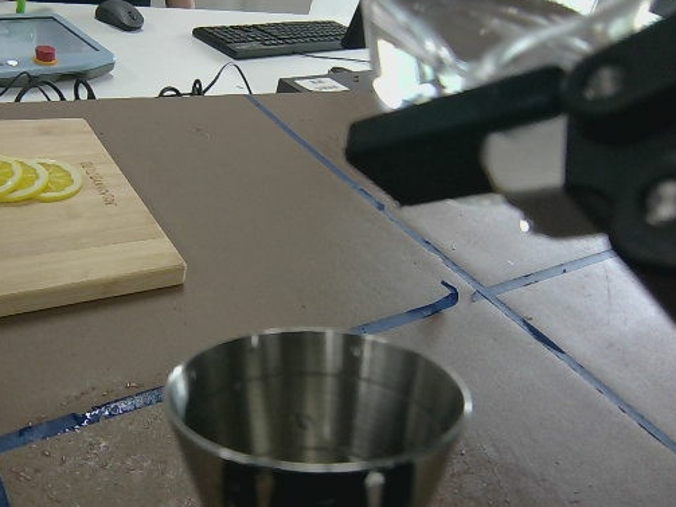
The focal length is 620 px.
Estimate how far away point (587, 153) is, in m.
0.08
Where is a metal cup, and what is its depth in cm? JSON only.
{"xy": [319, 433], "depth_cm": 13.8}
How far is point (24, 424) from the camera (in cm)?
32.7
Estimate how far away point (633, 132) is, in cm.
7.3
